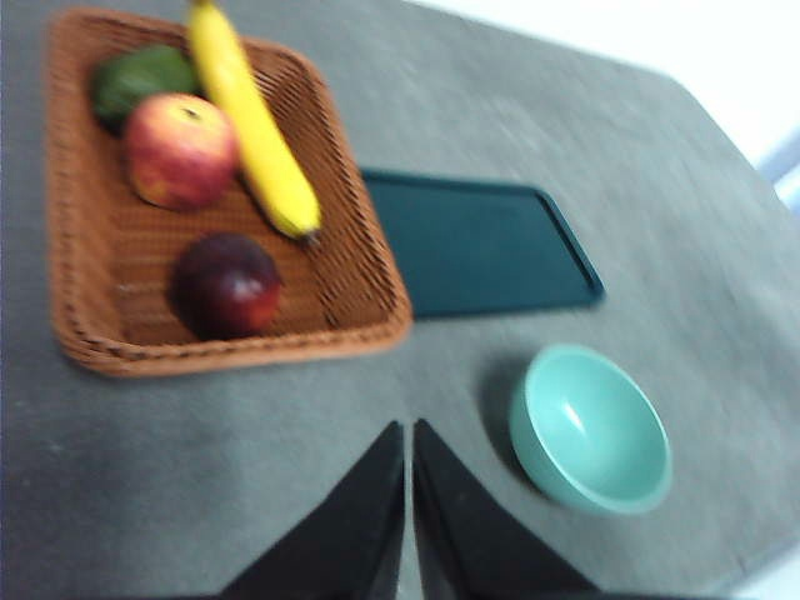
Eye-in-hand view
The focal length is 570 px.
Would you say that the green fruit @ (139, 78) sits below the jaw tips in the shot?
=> No.
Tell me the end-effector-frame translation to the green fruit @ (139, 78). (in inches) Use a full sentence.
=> Using the gripper's own axes, the move from the fingertips to the green fruit @ (139, 78) is 7.1 inches to the left, 3.0 inches up and 12.0 inches forward.
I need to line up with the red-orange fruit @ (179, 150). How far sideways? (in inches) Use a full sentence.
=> The arm's lateral step to align the jaws with the red-orange fruit @ (179, 150) is 5.6 inches to the left.
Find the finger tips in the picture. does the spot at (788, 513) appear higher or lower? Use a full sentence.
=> In the picture, the spot at (788, 513) appears lower than the finger tips.
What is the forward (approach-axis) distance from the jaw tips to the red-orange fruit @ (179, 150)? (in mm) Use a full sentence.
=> The forward distance from the fingertips along the gripper's pointing direction to the red-orange fruit @ (179, 150) is 255 millimetres.
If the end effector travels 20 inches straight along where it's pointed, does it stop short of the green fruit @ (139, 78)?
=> No.
